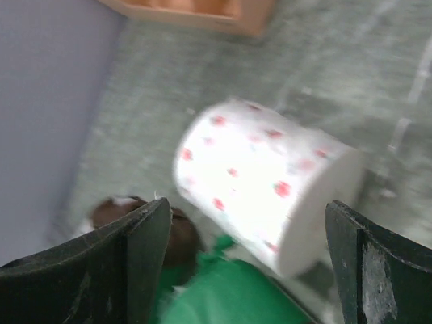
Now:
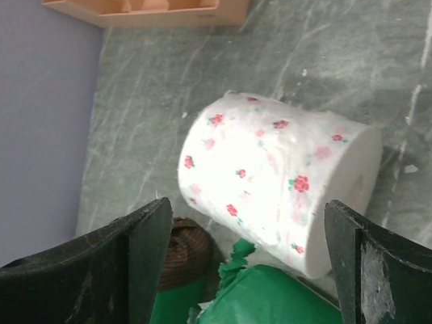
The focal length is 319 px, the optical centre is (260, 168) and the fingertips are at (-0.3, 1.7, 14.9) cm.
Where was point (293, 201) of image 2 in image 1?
[274, 204]
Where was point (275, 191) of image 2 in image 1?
[259, 192]
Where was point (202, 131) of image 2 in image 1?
[203, 129]
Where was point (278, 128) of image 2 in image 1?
[272, 138]
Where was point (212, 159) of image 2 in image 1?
[209, 156]
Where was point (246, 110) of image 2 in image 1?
[247, 117]
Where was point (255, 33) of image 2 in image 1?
[268, 47]
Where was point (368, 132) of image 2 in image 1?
[350, 153]
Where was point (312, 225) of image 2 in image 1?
[287, 227]
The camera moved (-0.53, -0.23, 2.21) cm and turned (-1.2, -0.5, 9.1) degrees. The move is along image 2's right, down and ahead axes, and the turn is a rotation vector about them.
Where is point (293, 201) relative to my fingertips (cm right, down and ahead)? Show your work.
Same point in image 1: (274, 204)
Lens distortion: small, but the parallax is too slight for a reliable depth
Estimated depth ~ 18.1 cm
Right of the camera = (x - centre x) * depth / focal length = (293 - 260) * 18.1 / 319 = 1.9 cm
Down from the camera = (y - centre y) * depth / focal length = (201 - 168) * 18.1 / 319 = 1.9 cm
From the fingertips = (right, down, depth) - fingertips = (1.9, 1.9, 18.1) - (-0.3, 1.7, 14.9) = (2.2, 0.2, 3.2) cm
Between the fingers? no
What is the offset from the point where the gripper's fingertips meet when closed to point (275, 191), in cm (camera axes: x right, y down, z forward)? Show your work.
Same point in image 1: (259, 192)
Lens distortion: small
With the camera's turn undone = (259, 192) rotated by (1.2, 0.5, -9.1) degrees = (265, 185)
Shift in x = 265 - 275 = -10 px
Pixels from centre = 265 - 260 = 5 px
Depth = (focal length * move right - pixels from centre * move ahead) / shift = (319 * (-0.53) - 5 * 2.21) / (-10) = (-169.07 - 11.05) / (-10) = -180.12 / (-10) = 18.0 cm
Right of the camera = (x - centre x) * depth / focal length = (275 - 260) * 18.0 / 319 = 0.8 cm
Down from the camera = (y - centre y) * depth / focal length = (191 - 168) * 18.0 / 319 = 1.3 cm
From the fingertips = (right, down, depth) - fingertips = (0.8, 1.3, 18.0) - (-0.3, 1.7, 14.9) = (1.1, -0.4, 3.1) cm
Between the fingers? no
